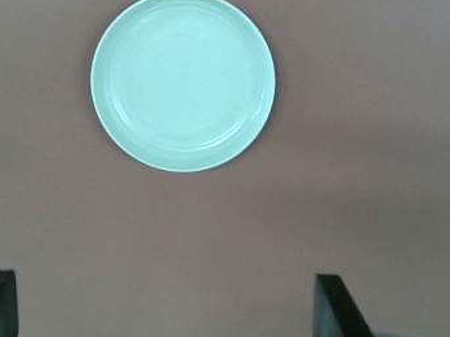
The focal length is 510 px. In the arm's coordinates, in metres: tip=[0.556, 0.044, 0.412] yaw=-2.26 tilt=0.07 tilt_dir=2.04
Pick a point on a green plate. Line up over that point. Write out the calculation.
Green plate: pixel (185, 82)
Going straight down, the gripper lands at: (200, 88)
Gap right in the picture ≈ -0.018 m
Gap up in the picture ≈ 0.006 m
Picture right, in the arm's axes = (cos(yaw), sin(yaw)) = (cos(-2.26), sin(-2.26)) = (-0.636, -0.772)
Picture up, in the arm's axes = (-sin(yaw), cos(yaw)) = (0.772, -0.636)
Move = gap right * picture right + gap up * picture up = -0.018 * (-0.636, -0.772) + 0.006 * (0.772, -0.636) = (0.016, 0.010) m
Target = tip + move = (0.556, 0.044) + (0.016, 0.010) = (0.572, 0.054) m
Length of the move = sqrt(0.016^2 + 0.010^2) = 0.019 m
Already lined up (within 0.02 m)? 0.019 < 0.02, so yes
